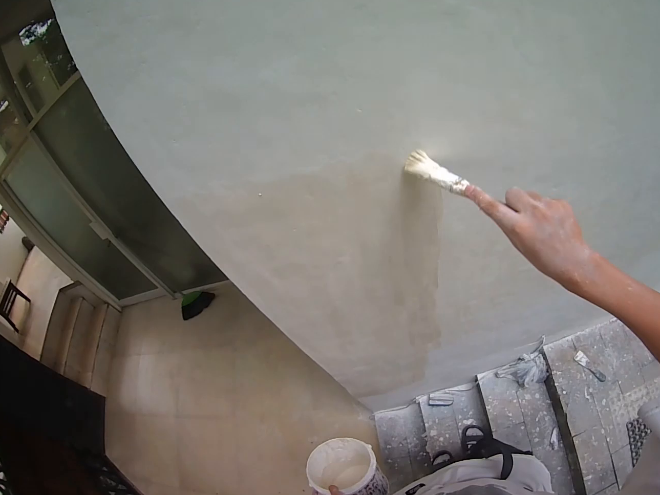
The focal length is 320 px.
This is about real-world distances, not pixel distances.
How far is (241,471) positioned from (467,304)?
2319mm

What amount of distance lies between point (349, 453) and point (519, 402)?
892mm

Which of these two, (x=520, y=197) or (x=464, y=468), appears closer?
(x=520, y=197)

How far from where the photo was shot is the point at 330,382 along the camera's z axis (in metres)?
2.090

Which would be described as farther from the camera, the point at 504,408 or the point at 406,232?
the point at 504,408

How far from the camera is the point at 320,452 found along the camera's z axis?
758 mm

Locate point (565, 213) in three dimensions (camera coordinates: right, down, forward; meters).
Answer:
(0.227, -0.036, 0.244)

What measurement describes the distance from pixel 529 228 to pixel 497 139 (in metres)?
0.163

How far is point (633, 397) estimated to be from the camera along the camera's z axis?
79.4 cm

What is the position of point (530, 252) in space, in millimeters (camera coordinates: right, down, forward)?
(195, 4, 265)

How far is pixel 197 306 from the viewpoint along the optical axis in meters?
2.884

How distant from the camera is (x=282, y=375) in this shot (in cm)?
223.8

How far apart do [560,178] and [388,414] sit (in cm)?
165.2

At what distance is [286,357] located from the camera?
7.535ft

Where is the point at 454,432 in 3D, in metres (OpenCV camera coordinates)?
(0.589, 0.934, 1.289)

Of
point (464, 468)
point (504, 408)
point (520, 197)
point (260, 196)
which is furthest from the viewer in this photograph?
point (504, 408)

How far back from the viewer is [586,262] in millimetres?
242

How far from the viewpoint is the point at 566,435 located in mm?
900

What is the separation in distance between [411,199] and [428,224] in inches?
2.65

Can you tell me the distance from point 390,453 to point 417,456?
158 mm

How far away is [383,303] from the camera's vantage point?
65.9 cm

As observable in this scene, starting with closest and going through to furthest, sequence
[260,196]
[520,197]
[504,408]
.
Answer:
[520,197]
[260,196]
[504,408]
